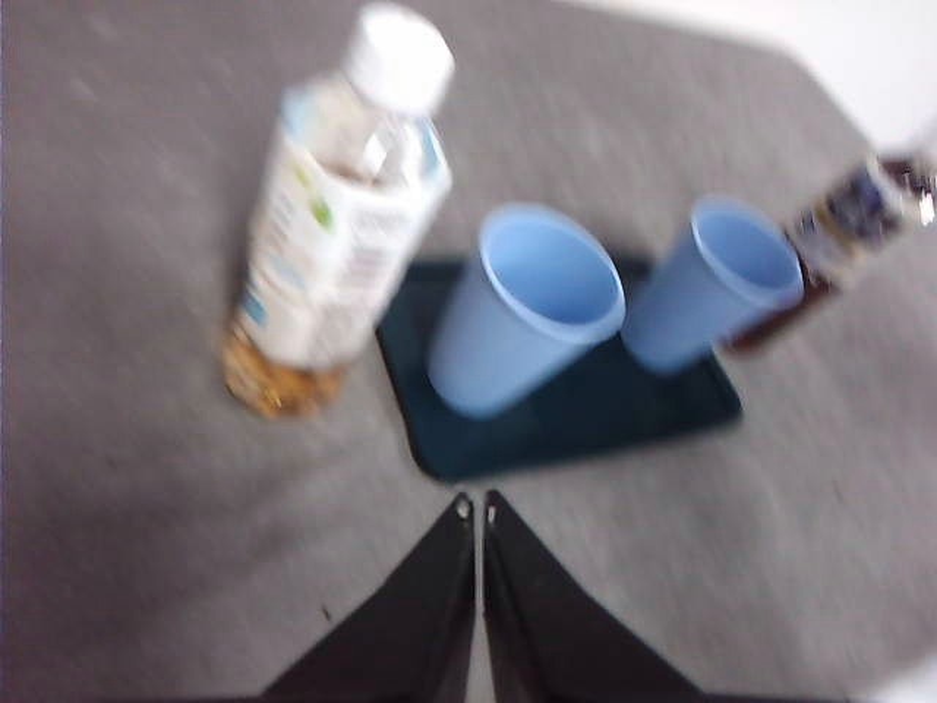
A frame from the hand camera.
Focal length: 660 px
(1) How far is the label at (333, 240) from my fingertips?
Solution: ~15.4 cm
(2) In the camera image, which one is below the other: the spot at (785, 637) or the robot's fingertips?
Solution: the spot at (785, 637)
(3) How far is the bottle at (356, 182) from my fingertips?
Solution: ~14.7 cm
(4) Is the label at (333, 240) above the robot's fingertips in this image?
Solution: yes
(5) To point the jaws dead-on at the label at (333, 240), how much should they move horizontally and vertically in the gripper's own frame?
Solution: 5.6 cm left, then 2.3 cm up
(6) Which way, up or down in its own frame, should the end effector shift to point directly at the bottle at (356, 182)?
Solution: up
